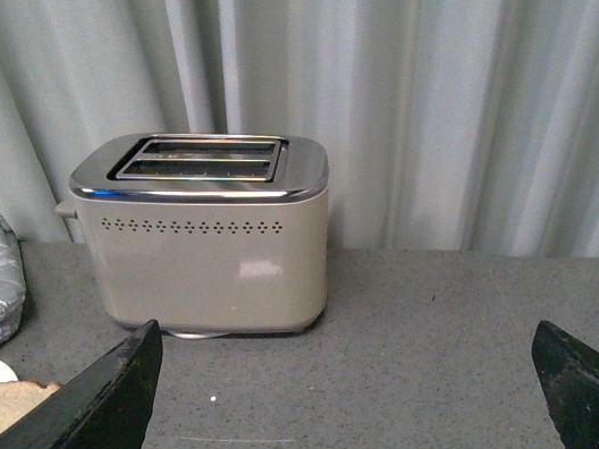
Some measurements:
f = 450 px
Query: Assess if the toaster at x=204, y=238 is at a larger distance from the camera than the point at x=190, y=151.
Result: No
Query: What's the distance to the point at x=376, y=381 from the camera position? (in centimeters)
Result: 44.2 cm.
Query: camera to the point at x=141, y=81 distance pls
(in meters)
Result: It's 0.559 m away.
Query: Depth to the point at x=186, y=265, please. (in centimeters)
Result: The camera is 43.9 cm from the point at x=186, y=265.
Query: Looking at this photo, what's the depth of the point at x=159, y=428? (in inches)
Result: Somewhere near 15.7 in.
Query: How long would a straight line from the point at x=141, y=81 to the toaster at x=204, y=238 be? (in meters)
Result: Just about 0.258 m.
